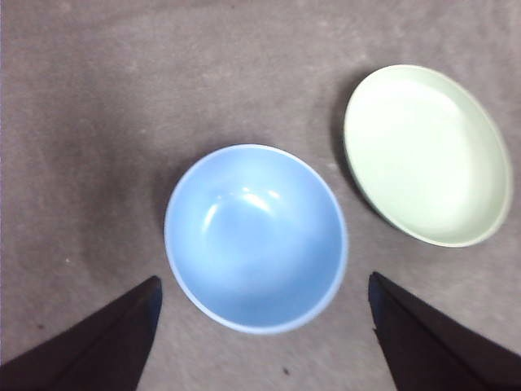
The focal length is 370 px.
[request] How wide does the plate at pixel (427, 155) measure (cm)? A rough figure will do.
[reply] Looks like 20 cm.
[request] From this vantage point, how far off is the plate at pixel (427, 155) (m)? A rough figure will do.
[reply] It's roughly 0.41 m from the lens.
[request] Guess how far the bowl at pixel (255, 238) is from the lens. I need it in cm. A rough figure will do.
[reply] 32 cm, roughly.
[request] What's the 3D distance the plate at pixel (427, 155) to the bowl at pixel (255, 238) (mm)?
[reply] Around 223 mm.
